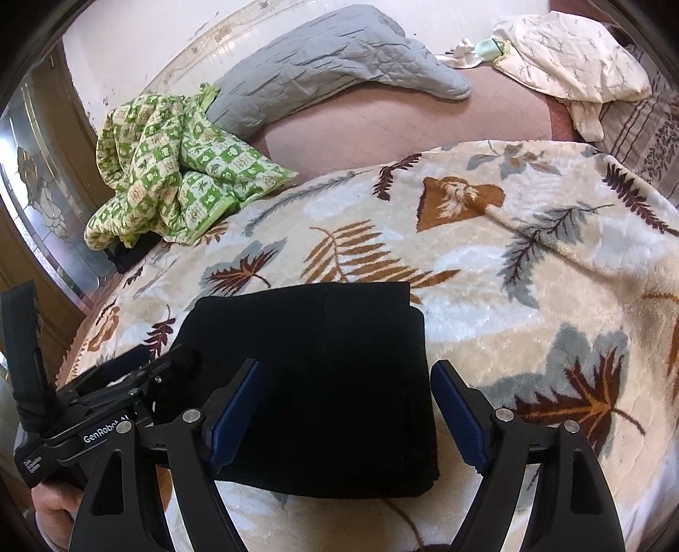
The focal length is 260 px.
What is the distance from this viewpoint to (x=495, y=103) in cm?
34.1

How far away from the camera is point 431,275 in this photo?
230mm

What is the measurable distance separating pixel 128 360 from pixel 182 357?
0.303ft

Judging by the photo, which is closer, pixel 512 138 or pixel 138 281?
pixel 512 138

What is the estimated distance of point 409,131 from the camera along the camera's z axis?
42.6 centimetres

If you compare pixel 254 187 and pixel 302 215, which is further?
pixel 254 187

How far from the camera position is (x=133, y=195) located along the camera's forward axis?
0.38m

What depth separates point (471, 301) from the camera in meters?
0.20

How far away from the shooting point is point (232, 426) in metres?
0.08

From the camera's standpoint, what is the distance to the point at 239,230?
0.42 m

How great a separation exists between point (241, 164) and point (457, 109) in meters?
0.44

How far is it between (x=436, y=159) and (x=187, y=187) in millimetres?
491

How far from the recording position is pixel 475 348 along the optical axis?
16.9 centimetres

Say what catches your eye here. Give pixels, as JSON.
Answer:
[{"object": "leaded glass panel", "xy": [47, 204]}]

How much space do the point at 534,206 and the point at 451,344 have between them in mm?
211

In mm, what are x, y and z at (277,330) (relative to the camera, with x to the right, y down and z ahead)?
(-45, 25, 166)

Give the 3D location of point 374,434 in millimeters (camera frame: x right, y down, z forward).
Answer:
(14, 70, 115)

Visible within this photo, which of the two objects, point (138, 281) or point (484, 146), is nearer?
point (484, 146)
